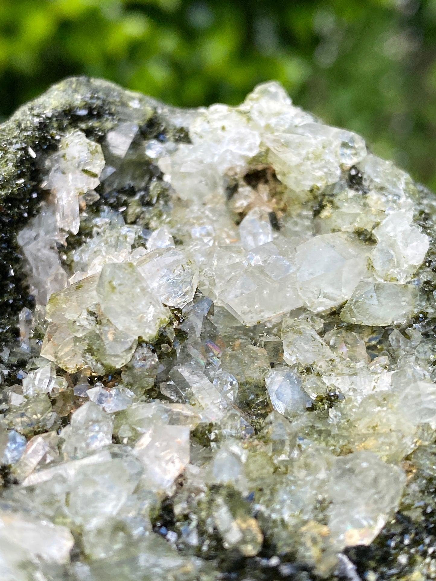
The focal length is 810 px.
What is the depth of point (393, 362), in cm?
9.5
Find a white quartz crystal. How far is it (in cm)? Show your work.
Location: (73, 176)
Opposite edges: (63, 228), (81, 132)
Size in pixels = sqrt((81 - 63)^2 + (228 - 132)^2) = 98 px
Real size: about 1.2 cm
Distance = focal length * real size / size in pixels = 810 * 1.2 / 98 = 9.9 cm
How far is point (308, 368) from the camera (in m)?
0.09
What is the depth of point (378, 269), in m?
0.10
